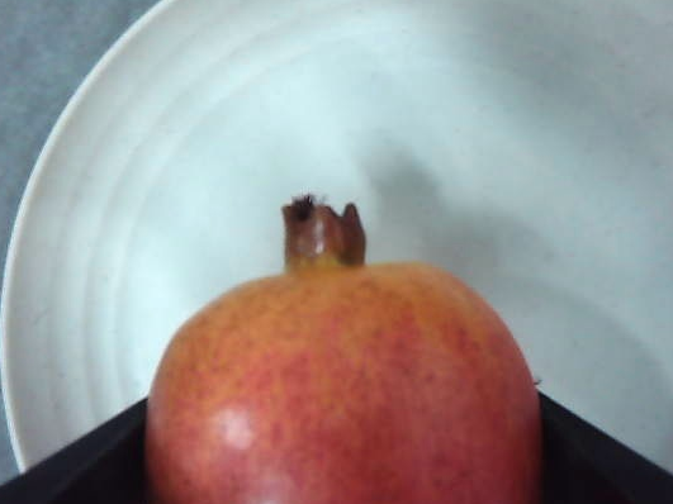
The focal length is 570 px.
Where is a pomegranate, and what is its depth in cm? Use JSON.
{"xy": [344, 409], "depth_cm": 8.4}
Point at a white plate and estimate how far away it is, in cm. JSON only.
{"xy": [524, 131], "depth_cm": 14.3}
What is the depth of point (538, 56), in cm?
14.0
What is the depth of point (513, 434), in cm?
9.3
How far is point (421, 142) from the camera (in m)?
0.148
